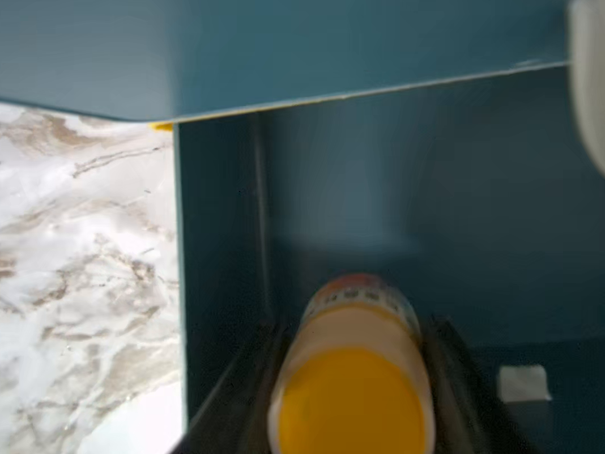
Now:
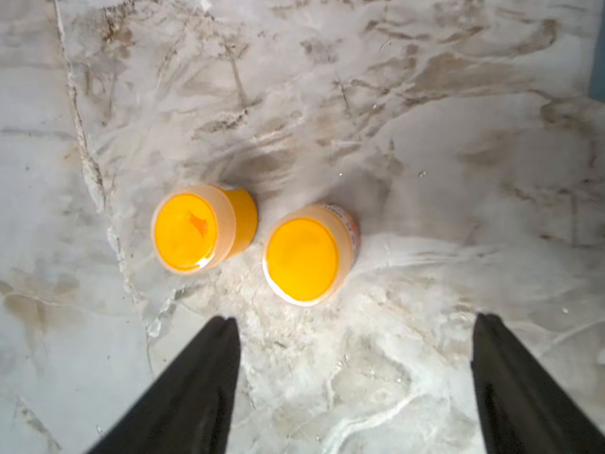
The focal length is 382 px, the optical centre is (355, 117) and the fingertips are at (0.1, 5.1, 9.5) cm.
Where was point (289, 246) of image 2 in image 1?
out of view
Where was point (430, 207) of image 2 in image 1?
out of view
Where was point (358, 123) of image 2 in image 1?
[52, 453]
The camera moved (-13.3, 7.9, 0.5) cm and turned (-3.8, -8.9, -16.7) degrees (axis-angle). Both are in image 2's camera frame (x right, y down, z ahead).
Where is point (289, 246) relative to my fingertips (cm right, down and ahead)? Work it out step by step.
Match in image 1: out of view, so can't triangulate
Depth: about 14.7 cm
Right of the camera: about -2.6 cm
Down from the camera: about 4.7 cm
Offset = (right, down, depth) - fingertips = (-2.6, 4.7, 14.7) - (0.1, 5.1, 9.5) = (-2.7, -0.4, 5.2) cm
Between the fingers? no
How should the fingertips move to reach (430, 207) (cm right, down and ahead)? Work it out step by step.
Match in image 1: out of view, so can't triangulate
Depth: about 17.1 cm
Right of the camera: about 3.3 cm
Down from the camera: about 3.8 cm
Offset = (right, down, depth) - fingertips = (3.3, 3.8, 17.1) - (0.1, 5.1, 9.5) = (3.2, -1.3, 7.6) cm
Between the fingers? no
